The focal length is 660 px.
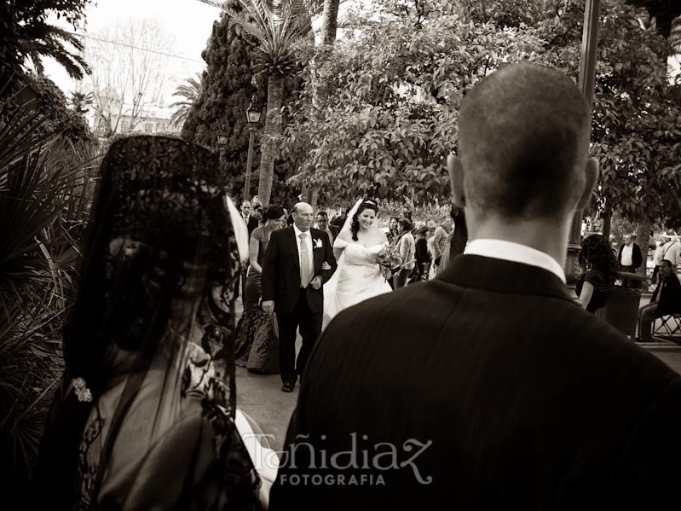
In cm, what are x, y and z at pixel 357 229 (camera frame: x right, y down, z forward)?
(23, -35, 887)

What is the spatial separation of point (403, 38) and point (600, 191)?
4.78 m

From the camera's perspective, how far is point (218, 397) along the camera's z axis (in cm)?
201

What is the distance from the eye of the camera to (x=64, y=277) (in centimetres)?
382

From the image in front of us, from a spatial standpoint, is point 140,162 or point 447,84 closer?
point 140,162

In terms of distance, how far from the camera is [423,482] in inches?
50.6

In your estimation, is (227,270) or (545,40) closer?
(227,270)

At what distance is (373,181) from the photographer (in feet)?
40.1

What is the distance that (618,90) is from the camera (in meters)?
13.1

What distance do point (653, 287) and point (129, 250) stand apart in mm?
29302

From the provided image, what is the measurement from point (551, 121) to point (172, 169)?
1.29 metres

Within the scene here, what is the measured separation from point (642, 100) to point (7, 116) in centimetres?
1223

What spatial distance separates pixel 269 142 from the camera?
19.3 meters

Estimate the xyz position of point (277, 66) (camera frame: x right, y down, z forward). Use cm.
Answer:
(-229, -687, 2407)

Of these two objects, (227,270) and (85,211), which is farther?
(85,211)

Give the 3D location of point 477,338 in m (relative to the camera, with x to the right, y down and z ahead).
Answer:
(0.26, 0.15, 1.24)

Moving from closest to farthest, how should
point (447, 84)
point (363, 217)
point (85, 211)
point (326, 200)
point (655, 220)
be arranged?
point (85, 211)
point (363, 217)
point (447, 84)
point (655, 220)
point (326, 200)

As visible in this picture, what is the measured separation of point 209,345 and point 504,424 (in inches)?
43.3

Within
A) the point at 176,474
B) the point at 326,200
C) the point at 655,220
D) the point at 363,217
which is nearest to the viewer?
the point at 176,474

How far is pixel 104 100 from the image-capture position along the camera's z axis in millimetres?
29872

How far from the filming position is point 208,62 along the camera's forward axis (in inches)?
1332

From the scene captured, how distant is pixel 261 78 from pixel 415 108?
20.6 m

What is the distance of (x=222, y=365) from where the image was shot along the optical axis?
2.05 meters
